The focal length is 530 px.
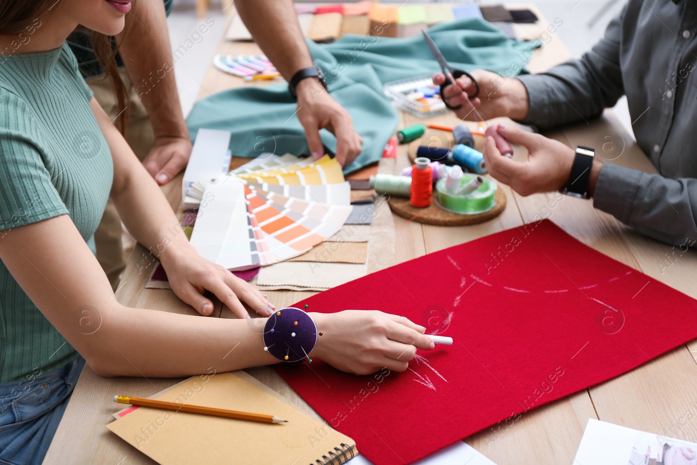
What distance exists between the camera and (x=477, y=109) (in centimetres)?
165

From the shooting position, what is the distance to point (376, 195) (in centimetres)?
139

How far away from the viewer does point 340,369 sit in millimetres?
886

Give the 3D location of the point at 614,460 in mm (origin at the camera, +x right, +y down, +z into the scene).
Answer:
(375, 321, 753)

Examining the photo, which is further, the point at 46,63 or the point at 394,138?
the point at 394,138

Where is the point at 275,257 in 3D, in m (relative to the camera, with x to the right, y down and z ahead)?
(-0.16, 0.05, 1.15)

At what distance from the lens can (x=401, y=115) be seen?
5.80 feet

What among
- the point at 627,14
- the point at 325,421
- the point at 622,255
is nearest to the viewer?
the point at 325,421

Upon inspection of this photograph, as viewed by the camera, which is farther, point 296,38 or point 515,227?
point 296,38

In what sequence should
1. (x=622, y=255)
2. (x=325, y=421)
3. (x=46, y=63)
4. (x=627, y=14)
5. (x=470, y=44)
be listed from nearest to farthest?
(x=325, y=421)
(x=46, y=63)
(x=622, y=255)
(x=627, y=14)
(x=470, y=44)

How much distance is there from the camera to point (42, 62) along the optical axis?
0.96m

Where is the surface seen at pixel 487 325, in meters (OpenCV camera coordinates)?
(0.25, 0.17, 0.97)

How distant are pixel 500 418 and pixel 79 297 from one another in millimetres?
668

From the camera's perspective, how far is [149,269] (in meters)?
1.12

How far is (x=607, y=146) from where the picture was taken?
5.23 ft

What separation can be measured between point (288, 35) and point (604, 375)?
1282 millimetres

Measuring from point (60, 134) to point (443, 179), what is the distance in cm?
87

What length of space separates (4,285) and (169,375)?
14.7 inches

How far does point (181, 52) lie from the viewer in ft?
14.3

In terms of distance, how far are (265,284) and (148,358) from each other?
0.94ft

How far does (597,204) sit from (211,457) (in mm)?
1018

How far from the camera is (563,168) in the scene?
1293 millimetres

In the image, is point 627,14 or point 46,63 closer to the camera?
point 46,63
